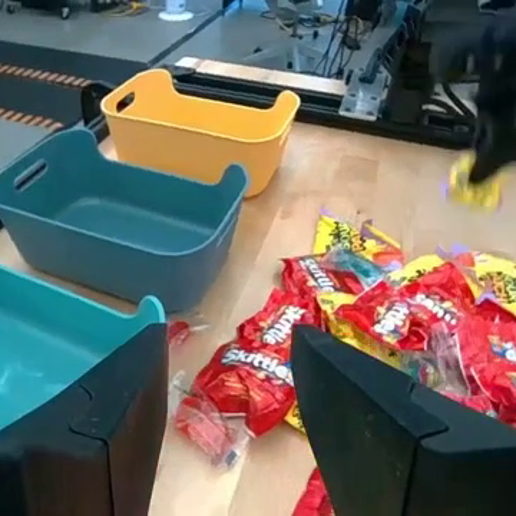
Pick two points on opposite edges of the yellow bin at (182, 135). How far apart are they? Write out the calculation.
Actual size ≈ 20.8 cm
Opposite edges: (104, 98), (284, 148)
Apparent size = sqrt((284 - 104)^2 + (148 - 98)^2) = 187 px
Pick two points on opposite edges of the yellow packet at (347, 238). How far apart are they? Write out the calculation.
Actual size ≈ 7.7 cm
Opposite edges: (316, 233), (399, 248)
Apparent size = sqrt((399 - 316)^2 + (248 - 233)^2) = 84 px
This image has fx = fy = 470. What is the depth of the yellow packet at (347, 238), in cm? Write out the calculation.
Distance = focal length * actual size / apparent size = 470 * 7.7 / 84 = 43.1 cm
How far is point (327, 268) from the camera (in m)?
0.417
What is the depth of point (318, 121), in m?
0.651
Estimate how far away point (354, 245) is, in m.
0.434
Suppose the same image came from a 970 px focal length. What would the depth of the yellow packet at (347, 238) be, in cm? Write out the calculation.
Distance = focal length * actual size / apparent size = 970 * 7.7 / 84 = 88.9 cm
